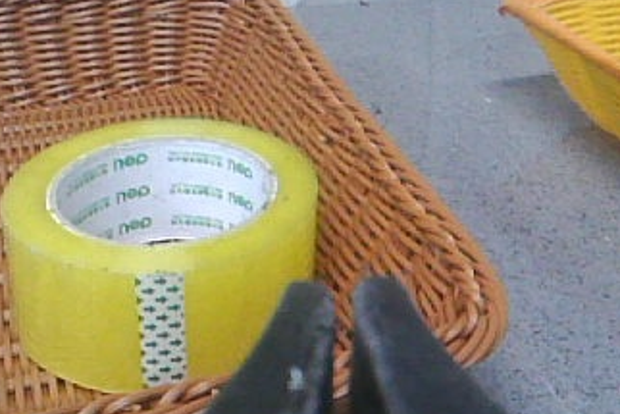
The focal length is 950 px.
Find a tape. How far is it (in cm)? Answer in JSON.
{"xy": [101, 272], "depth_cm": 29.3}
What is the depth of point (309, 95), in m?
0.427
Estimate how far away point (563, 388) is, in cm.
35.1
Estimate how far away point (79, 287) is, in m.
0.296
